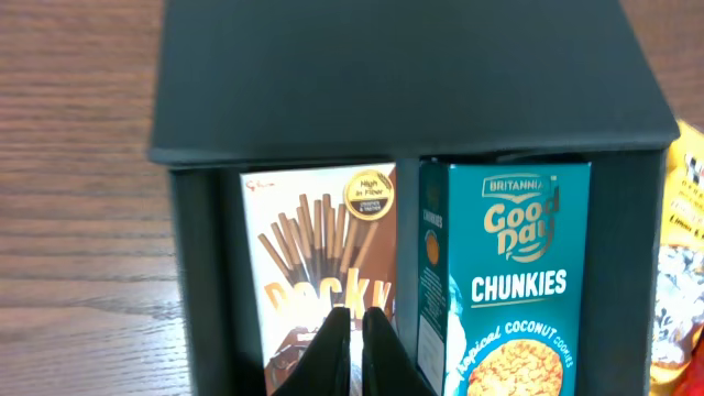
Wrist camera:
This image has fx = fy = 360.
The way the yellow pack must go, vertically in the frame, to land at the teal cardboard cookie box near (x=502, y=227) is up.
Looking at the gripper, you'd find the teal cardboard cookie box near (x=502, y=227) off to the right in this shot.
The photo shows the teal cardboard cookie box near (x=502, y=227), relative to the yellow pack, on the left.
